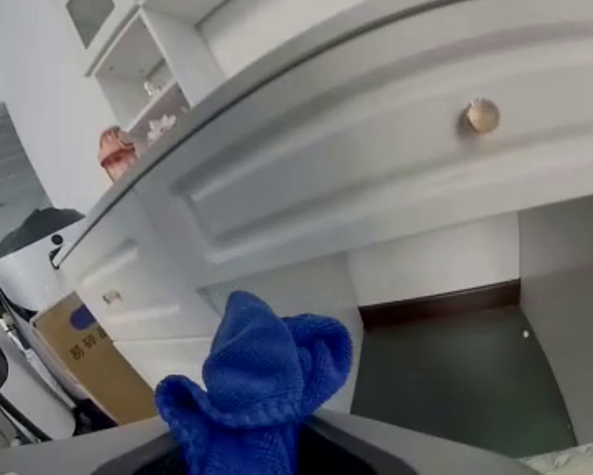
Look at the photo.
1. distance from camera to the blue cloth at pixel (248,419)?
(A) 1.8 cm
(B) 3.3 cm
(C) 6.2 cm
(C)
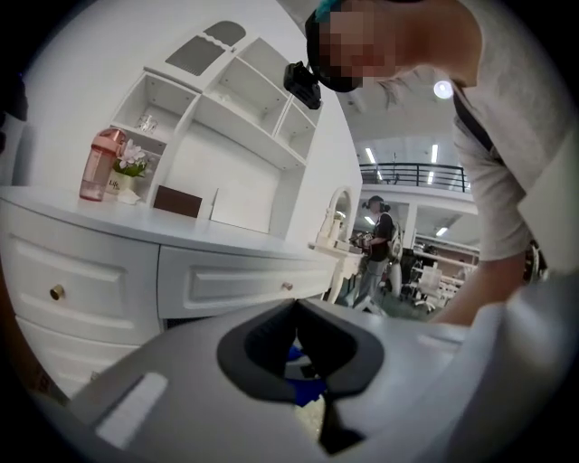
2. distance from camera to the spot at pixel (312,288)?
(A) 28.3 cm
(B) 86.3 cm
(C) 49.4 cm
(C)
